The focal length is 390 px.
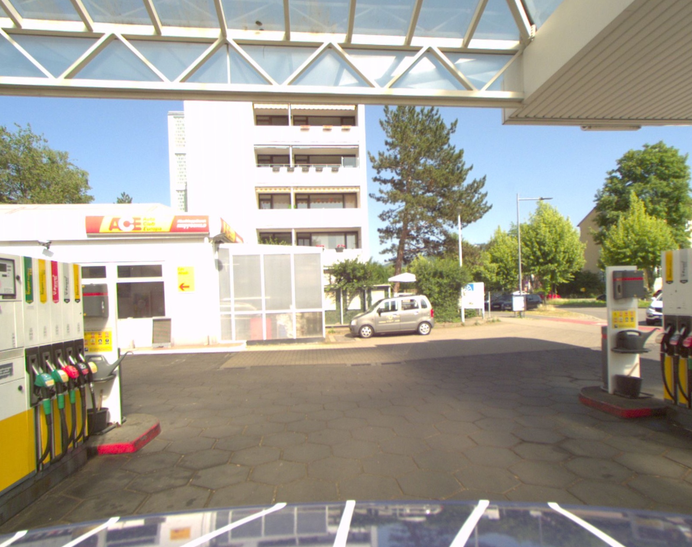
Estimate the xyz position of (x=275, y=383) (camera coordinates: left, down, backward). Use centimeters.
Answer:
(147, 230, -804)

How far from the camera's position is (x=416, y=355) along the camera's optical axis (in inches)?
431

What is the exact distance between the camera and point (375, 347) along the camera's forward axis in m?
13.0

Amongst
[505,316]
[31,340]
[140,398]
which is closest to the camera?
[31,340]

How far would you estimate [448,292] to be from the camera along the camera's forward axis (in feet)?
60.9

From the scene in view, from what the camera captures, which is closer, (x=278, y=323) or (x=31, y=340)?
(x=31, y=340)

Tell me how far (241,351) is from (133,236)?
4.99 metres

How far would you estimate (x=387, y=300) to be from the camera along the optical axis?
18.7 m

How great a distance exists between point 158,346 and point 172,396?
611 cm

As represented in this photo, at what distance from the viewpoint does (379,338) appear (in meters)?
16.3

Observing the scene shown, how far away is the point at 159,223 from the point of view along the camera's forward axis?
12796 mm

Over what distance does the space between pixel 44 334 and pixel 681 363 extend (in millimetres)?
6141

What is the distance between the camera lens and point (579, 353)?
1001 centimetres

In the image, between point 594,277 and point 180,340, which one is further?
point 594,277

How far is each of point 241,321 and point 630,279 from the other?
11.3 metres

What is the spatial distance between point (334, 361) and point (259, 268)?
4938 millimetres

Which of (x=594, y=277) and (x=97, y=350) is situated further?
(x=594, y=277)

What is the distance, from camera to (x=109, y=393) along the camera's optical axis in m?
4.47

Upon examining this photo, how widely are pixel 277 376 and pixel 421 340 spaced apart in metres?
7.10

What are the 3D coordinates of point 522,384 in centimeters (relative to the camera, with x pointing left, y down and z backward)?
(-326, 206, -711)

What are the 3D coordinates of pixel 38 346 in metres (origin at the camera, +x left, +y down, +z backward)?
(2.54, 0.61, -3.25)

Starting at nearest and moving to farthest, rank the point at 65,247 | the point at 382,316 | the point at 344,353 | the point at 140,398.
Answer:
the point at 140,398 → the point at 344,353 → the point at 65,247 → the point at 382,316

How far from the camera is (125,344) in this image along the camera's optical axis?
12783 mm
